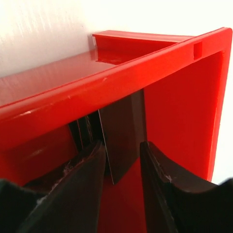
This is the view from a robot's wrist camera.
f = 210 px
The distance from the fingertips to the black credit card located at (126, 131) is 1.2cm.
